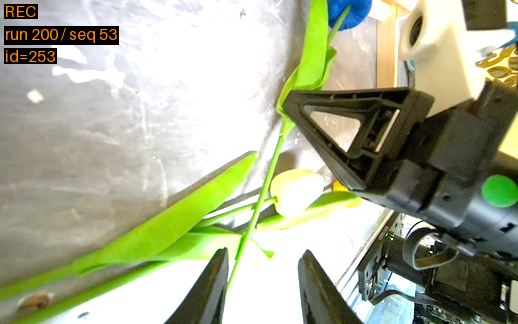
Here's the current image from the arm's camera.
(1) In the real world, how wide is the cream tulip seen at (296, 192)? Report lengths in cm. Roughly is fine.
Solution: 4 cm
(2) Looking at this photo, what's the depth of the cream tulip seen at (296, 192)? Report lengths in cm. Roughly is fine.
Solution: 15 cm
